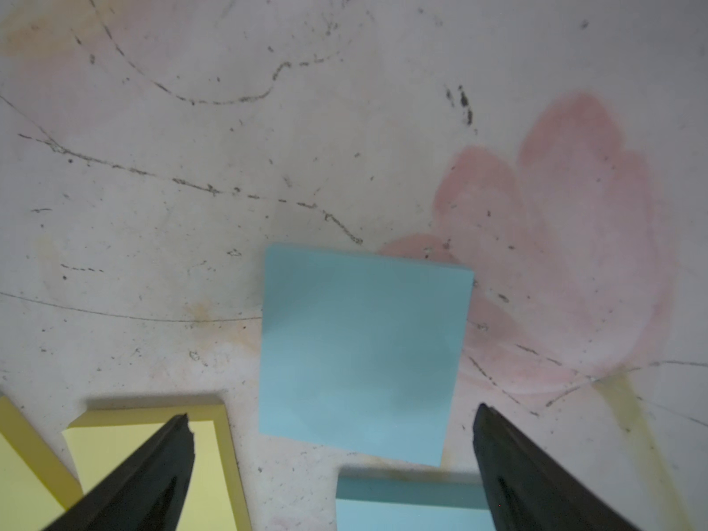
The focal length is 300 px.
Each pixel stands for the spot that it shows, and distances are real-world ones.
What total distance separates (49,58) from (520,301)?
0.682 feet

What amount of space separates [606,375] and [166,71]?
0.667ft

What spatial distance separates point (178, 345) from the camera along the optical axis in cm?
13.3

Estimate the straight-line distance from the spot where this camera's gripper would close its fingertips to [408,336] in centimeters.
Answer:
4.2

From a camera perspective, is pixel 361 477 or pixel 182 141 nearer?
pixel 182 141

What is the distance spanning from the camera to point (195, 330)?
0.13 meters

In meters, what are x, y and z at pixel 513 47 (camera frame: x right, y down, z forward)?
(0.053, -0.068, 0.103)

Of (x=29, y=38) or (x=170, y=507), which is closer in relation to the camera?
(x=170, y=507)

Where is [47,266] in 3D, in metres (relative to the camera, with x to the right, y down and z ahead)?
(-0.144, 0.001, 0.128)

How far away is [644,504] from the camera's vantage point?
0.445 ft

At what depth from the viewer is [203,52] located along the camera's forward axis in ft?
0.35

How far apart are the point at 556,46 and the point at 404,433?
14.0 centimetres

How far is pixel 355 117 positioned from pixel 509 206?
64 millimetres

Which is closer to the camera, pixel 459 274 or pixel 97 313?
pixel 459 274

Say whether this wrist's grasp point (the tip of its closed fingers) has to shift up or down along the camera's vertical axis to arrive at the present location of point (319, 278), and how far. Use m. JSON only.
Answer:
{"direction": "up", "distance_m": 0.045}

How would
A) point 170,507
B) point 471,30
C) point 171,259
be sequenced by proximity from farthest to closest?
point 171,259, point 471,30, point 170,507

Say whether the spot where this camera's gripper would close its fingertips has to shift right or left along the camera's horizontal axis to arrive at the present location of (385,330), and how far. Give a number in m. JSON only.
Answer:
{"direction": "right", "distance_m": 0.019}

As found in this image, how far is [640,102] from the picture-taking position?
105 mm

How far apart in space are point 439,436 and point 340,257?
7.8 centimetres

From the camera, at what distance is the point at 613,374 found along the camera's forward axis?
12.5 cm

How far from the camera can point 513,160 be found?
0.361ft

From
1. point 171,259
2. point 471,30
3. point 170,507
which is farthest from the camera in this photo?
point 171,259

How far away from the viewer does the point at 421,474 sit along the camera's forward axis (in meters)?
0.14

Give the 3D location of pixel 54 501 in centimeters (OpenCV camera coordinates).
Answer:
(-15.7, 11.5, 14.5)

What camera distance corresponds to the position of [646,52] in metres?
0.10

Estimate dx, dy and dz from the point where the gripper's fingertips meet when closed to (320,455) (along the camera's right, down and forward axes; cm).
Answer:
(-0.9, 3.5, 4.6)

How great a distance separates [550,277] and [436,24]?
9.4 cm
